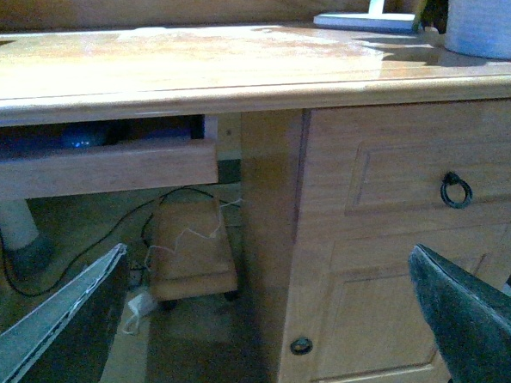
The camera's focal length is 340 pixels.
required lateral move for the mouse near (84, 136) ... Left.
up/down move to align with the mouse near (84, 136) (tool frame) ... Down: 6.2 cm.
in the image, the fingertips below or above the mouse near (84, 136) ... Below.
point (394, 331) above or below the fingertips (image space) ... Below.
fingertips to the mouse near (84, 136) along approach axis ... 24.0 cm.
